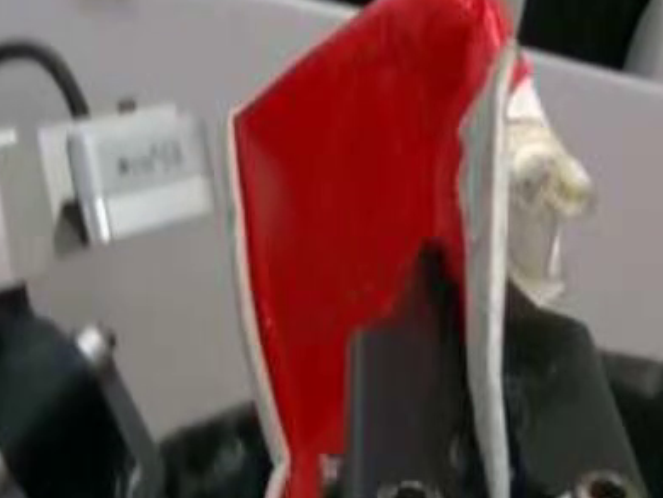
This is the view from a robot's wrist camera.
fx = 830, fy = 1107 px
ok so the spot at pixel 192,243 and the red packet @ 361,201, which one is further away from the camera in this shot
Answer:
spot at pixel 192,243
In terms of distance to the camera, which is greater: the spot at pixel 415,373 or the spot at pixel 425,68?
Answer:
spot at pixel 425,68
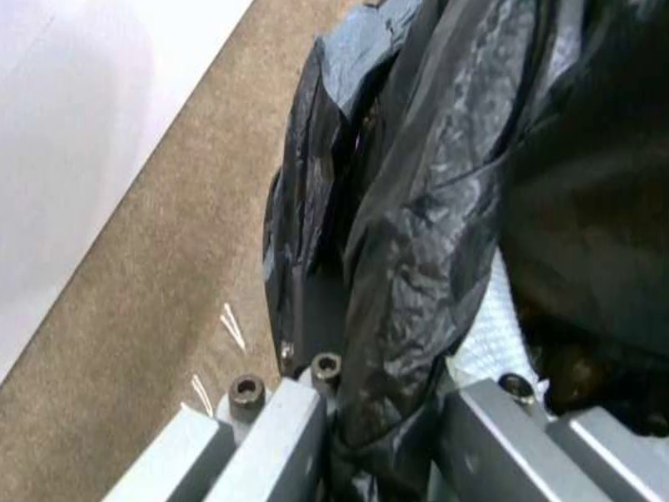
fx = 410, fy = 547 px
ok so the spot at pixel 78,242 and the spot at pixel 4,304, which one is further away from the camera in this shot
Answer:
spot at pixel 78,242
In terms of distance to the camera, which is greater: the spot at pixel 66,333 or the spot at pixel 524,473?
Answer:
spot at pixel 66,333
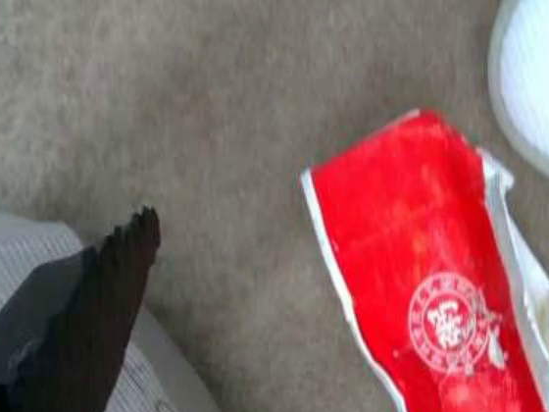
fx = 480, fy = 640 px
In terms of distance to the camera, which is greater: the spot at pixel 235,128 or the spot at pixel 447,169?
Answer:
spot at pixel 235,128
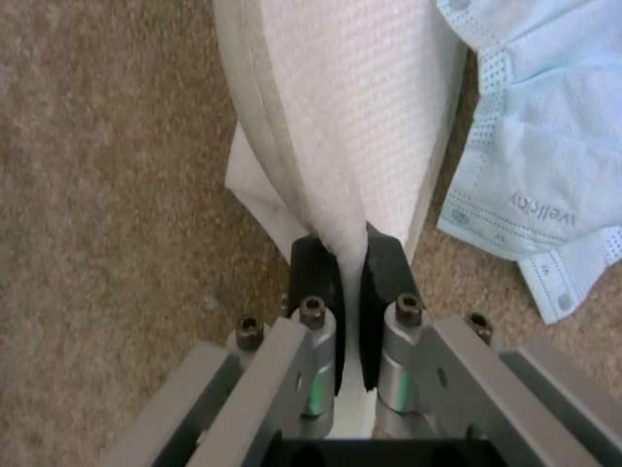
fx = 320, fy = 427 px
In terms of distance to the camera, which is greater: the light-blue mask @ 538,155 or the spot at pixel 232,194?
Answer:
spot at pixel 232,194
